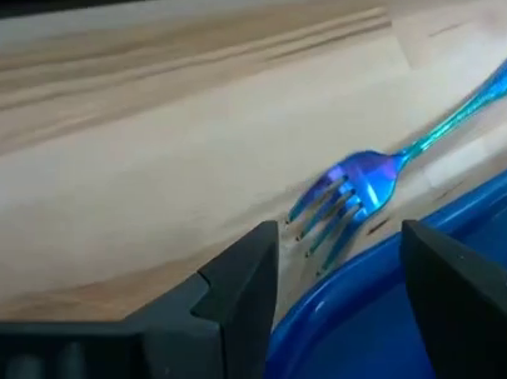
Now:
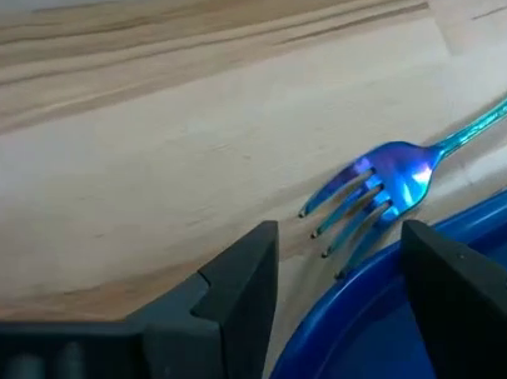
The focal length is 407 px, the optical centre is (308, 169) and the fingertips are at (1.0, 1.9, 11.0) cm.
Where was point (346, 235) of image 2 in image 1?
[323, 237]
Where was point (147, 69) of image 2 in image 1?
[147, 87]
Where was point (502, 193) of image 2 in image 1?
[465, 195]
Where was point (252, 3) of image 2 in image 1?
[236, 25]
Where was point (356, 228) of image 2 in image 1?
[332, 230]
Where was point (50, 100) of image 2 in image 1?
[63, 117]
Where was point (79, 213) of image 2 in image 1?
[90, 217]
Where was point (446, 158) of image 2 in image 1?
[408, 164]
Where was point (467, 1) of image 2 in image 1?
[425, 20]
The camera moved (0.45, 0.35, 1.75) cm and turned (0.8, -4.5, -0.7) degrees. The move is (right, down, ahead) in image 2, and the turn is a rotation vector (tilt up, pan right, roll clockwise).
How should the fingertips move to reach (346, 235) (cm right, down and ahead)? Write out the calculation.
Same point in image 1: (323, 237)
Lens distortion: small
Without the rotation = (323, 237) rotated by (-0.8, 4.5, 0.7) degrees = (354, 244)
Shift in y = 244 - 235 = 9 px, too small to triangulate
Estimated depth ≈ 12.4 cm
Right of the camera = (x - centre x) × depth / focal length = (346 - 308) × 12.4 / 407 = 1.2 cm
Down from the camera = (y - centre y) × depth / focal length = (235 - 169) × 12.4 / 407 = 2.0 cm
From the fingertips = (right, down, depth) - fingertips = (1.2, 2.0, 12.4) - (1.0, 1.9, 11.0) = (0.2, 0.1, 1.4) cm
Would closing now pinch that exact spot? maybe
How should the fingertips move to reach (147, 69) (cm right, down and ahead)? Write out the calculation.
Same point in image 1: (147, 87)
Lens distortion: small
Without the rotation = (147, 87) rotated by (-0.8, 4.5, 0.7) degrees = (184, 93)
Shift in x = 184 - 147 = 37 px
Pixels from centre = 184 - 308 = -124 px
Depth = (focal length × move right - pixels from centre × move ahead) / shift = (407 × 0.45 - (-124) × 1.75) / 37 = (183.15 - (-217)) / 37 = 400.15 / 37 = 10.8 cm
Right of the camera = (x - centre x) × depth / focal length = (147 - 308) × 10.8 / 407 = -4.3 cm
Down from the camera = (y - centre y) × depth / focal length = (69 - 169) × 10.8 / 407 = -2.7 cm
From the fingertips = (right, down, depth) - fingertips = (-4.3, -2.7, 10.8) - (1.0, 1.9, 11.0) = (-5.3, -4.6, -0.2) cm
Would closing now pinch that exact spot? no
